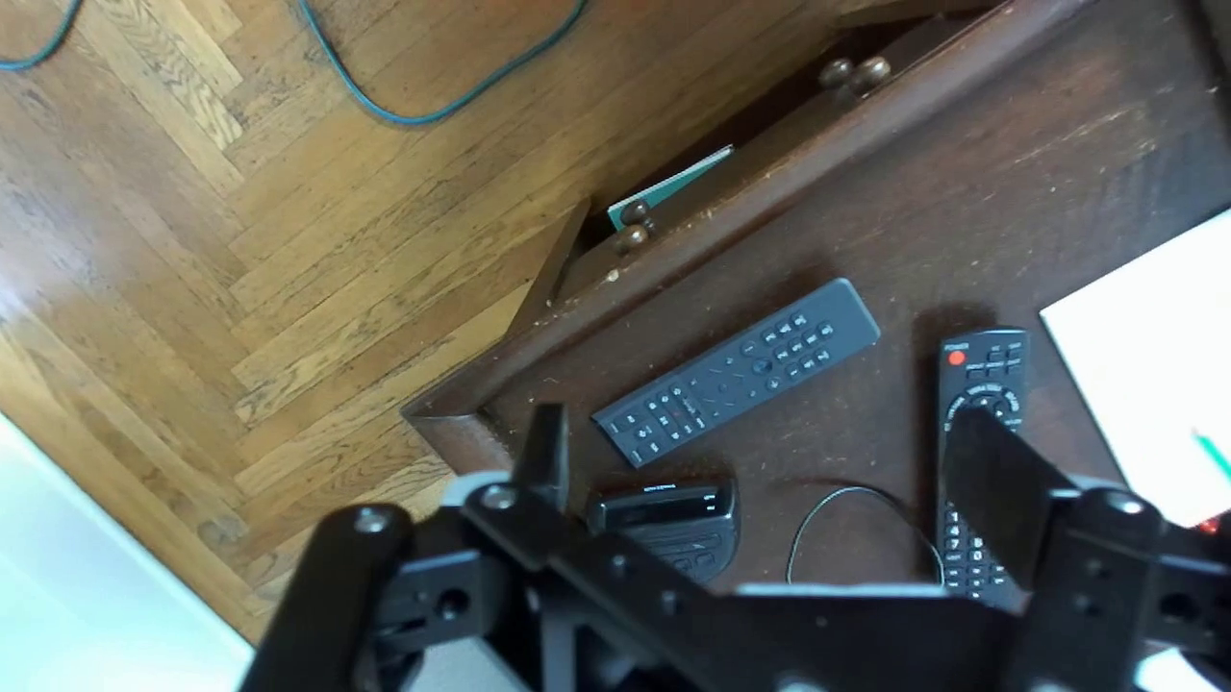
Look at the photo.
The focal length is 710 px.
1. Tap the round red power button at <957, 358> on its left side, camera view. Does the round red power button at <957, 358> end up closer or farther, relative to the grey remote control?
farther
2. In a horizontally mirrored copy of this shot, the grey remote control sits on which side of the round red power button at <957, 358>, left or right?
right
